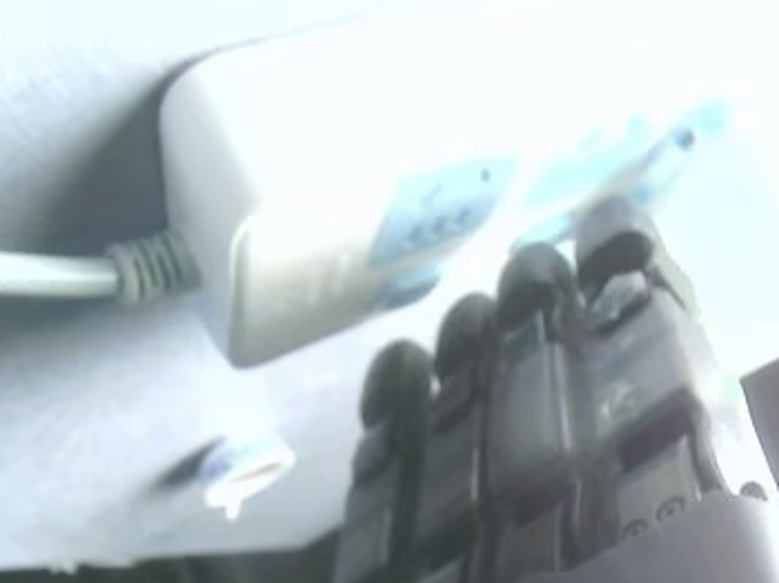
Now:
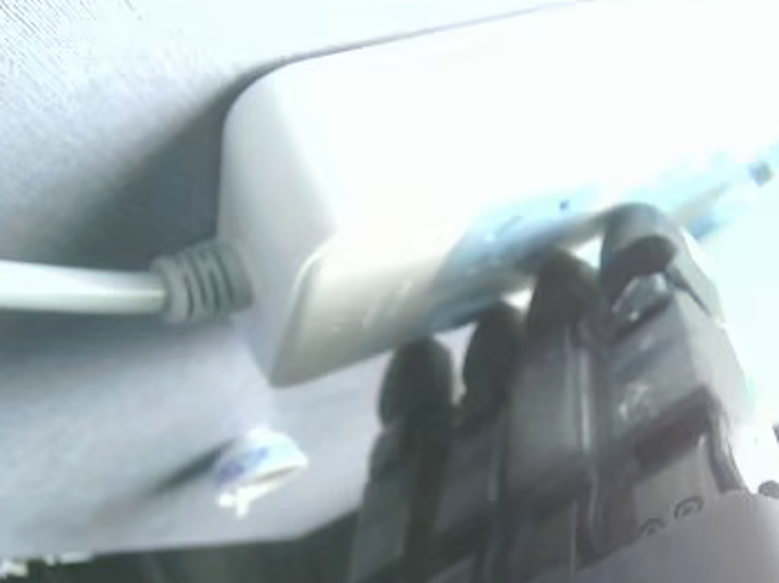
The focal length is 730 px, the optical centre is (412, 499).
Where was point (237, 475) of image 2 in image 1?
[223, 473]
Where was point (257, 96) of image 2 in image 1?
[184, 88]
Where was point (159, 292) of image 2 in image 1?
[111, 276]
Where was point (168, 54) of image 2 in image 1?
[98, 53]
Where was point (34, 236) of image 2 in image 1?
out of view
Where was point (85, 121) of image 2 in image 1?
[30, 119]
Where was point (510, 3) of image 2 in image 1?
out of view
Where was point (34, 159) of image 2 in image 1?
out of view
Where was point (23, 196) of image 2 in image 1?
out of view
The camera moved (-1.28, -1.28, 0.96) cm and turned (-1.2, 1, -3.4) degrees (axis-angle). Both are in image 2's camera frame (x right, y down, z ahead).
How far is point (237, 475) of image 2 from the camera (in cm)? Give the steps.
In image 1: (223, 473)
Lens distortion: small
Corrected for the turn = (223, 473) rotated by (1.2, -1, 3.4) degrees = (211, 446)
Parallax in y = 446 - 475 = -29 px
Pixels from centre = 446 - 499 = -53 px
Depth = (focal length * move down - pixels from centre * move ahead) / parallax = (730 * (-1.28) - (-53) * 0.96) / (-29) = (-934.4 - (-50.88)) / (-29) = -883.52 / (-29) = 30.5 cm
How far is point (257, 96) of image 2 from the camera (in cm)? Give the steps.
In image 1: (184, 88)
Lens distortion: small
Corrected for the turn = (184, 88) rotated by (1.2, -1, 3.4) degrees = (193, 52)
Parallax in x = 193 - 257 = -64 px
Pixels from centre = 193 - 412 = -219 px
Depth = (focal length * move right - pixels from centre * move ahead) / parallax = (730 * (-1.28) - (-219) * 0.96) / (-64) = (-934.4 - (-210.24)) / (-64) = -724.16 / (-64) = 11.3 cm
